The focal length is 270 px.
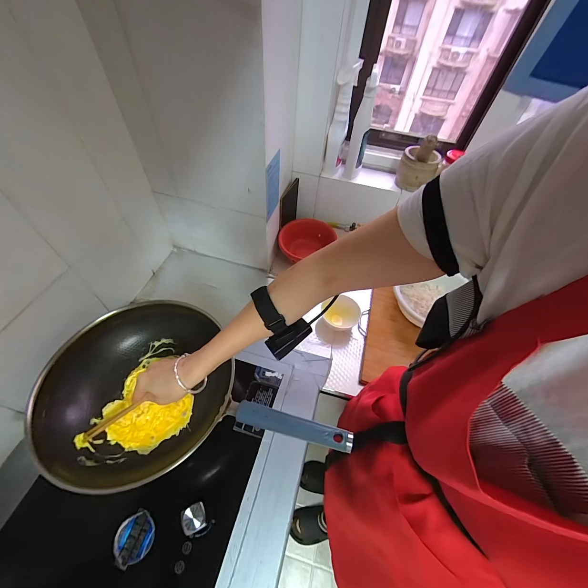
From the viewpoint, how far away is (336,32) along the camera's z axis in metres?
0.720

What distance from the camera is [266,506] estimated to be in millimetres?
494

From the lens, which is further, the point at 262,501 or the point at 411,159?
the point at 411,159

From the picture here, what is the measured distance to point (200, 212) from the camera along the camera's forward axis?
737mm

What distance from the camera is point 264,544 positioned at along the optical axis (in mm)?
464

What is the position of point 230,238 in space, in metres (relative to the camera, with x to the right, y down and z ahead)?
(-0.189, -0.166, 0.790)

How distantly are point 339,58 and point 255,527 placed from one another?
1.209 m

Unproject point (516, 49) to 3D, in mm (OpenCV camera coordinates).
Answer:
(555, -610, 665)

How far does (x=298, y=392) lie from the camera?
62.5 cm

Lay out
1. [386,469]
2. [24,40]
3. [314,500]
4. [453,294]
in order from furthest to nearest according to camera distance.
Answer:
[314,500]
[24,40]
[386,469]
[453,294]

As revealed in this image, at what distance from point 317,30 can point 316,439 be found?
937 mm

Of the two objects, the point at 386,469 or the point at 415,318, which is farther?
the point at 415,318

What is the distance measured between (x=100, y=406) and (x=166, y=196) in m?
0.523

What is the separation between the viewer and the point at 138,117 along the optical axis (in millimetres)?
562

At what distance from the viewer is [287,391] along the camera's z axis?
62.8cm

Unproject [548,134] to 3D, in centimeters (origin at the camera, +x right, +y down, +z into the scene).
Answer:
(15.4, -9.7, 16.1)

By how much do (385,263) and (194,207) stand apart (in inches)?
24.03

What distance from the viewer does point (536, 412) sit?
0.193 meters

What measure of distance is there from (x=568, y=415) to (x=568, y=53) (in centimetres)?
84.7

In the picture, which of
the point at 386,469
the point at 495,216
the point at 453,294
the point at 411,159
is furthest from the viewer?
the point at 411,159

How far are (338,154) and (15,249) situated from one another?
2.562 feet

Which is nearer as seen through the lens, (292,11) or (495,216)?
(495,216)

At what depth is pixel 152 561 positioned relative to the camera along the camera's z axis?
0.596 m
